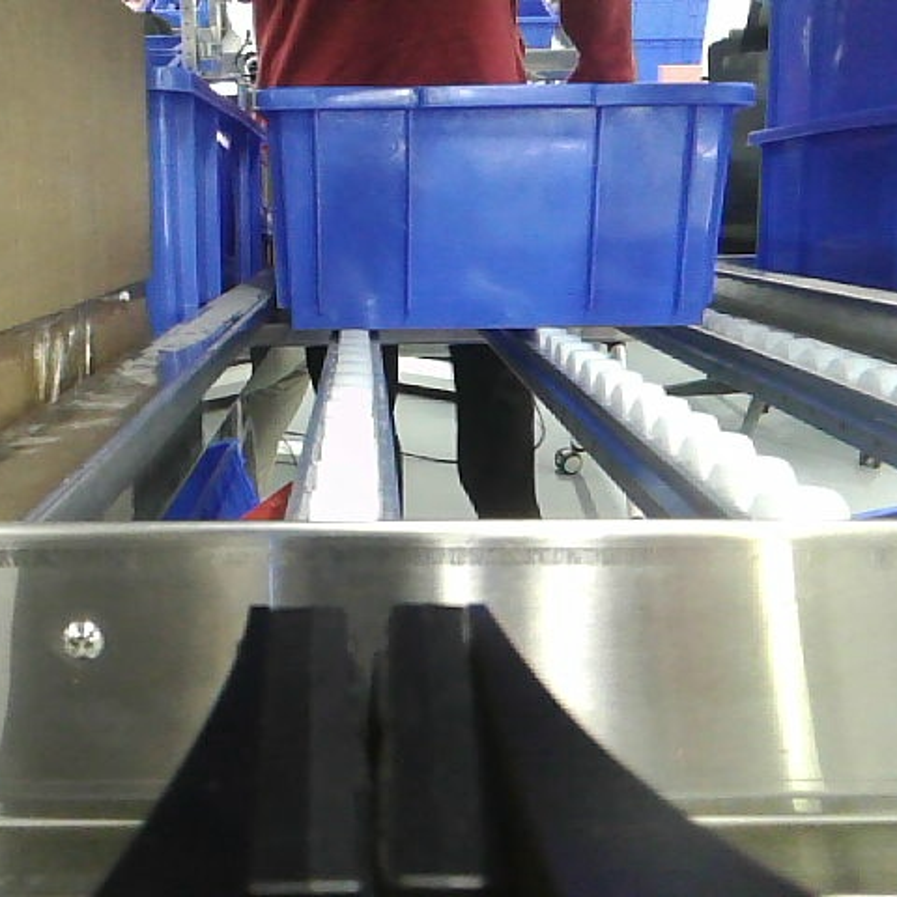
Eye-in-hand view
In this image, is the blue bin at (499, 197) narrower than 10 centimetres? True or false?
False.
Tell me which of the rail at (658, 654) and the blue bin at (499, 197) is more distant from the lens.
The blue bin.
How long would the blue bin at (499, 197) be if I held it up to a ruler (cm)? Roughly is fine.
34 centimetres.
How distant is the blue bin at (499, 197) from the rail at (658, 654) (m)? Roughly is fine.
0.54 metres.
